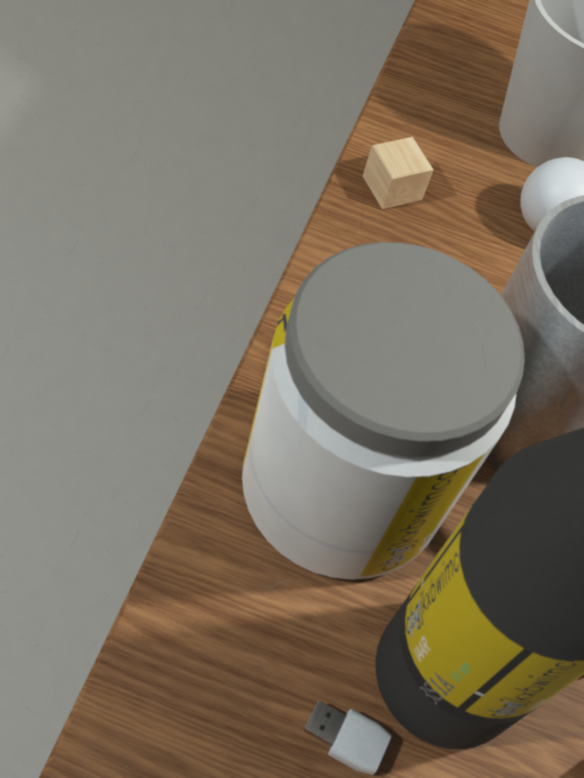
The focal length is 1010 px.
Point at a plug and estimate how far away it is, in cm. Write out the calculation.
Location: (349, 737)
Endpoints: (311, 715), (383, 755)
Size in pixels = sqrt((383 - 311)^2 + (755 - 715)^2) = 82 px
Real size: about 3.0 cm
Distance from the camera = focal length * real size / size in pixels = 1010 * 3.0 / 82 = 37.0 cm
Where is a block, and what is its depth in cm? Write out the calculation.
Location: (397, 172)
Endpoints: (365, 180), (429, 164)
Size in pixels = sqrt((429 - 365)^2 + (180 - 164)^2) = 66 px
Real size: about 3.6 cm
Distance from the camera = focal length * real size / size in pixels = 1010 * 3.6 / 66 = 55.1 cm
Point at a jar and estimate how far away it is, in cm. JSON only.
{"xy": [378, 406], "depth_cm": 32.0}
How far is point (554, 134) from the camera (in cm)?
53.6
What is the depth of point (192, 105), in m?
1.431
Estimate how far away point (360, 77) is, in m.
1.517
